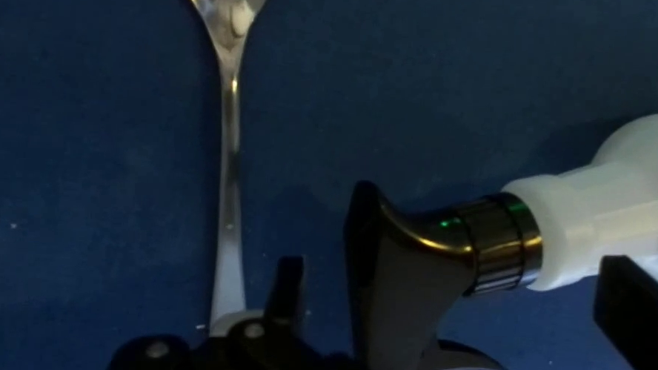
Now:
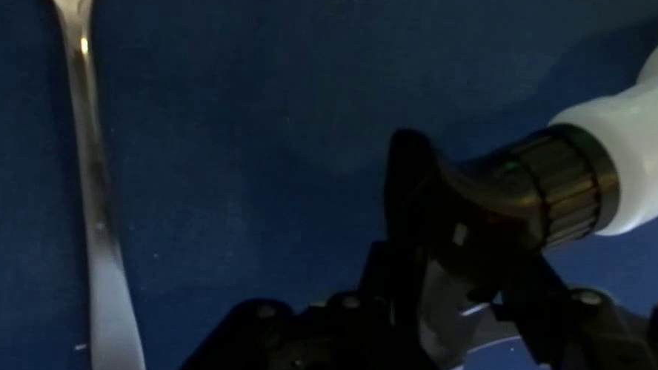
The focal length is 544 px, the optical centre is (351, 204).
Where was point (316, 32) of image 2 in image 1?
[404, 82]
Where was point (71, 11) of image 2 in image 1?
[228, 59]
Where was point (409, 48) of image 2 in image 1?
[476, 97]
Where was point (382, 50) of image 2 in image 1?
[455, 97]
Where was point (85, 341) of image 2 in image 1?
[205, 321]
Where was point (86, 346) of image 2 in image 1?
[205, 325]
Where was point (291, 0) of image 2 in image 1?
[387, 56]
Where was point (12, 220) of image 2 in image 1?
[164, 218]
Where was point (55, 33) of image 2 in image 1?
[214, 75]
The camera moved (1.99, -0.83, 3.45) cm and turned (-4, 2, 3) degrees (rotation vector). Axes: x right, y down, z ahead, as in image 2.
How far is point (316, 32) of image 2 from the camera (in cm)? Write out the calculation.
In image 1: (404, 82)
Lens distortion: small
Without the rotation = (404, 82) rotated by (4, -2, -3) degrees = (378, 40)
Shift in x = 378 − 316 = 62 px
Pixels from centre = 378 − 351 = 27 px
Depth = (focal length × move right − pixels from centre × move ahead) ÷ shift = (544 × 1.99 − 27 × 3.45) ÷ 62 = (1082.56 − 93.15) ÷ 62 = 989.41 ÷ 62 = 16.0 cm
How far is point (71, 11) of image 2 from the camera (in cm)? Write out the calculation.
In image 1: (228, 59)
Lens distortion: small
Without the rotation = (228, 59) rotated by (4, -2, -3) degrees = (196, 23)
Shift in x = 196 − 71 = 125 px
Pixels from centre = 196 − 351 = -155 px
Depth = (focal length × move right − pixels from centre × move ahead) ÷ shift = (544 × 1.99 − (-155) × 3.45) ÷ 125 = (1082.56 − (-534.75)) ÷ 125 = 1617.31 ÷ 125 = 12.9 cm
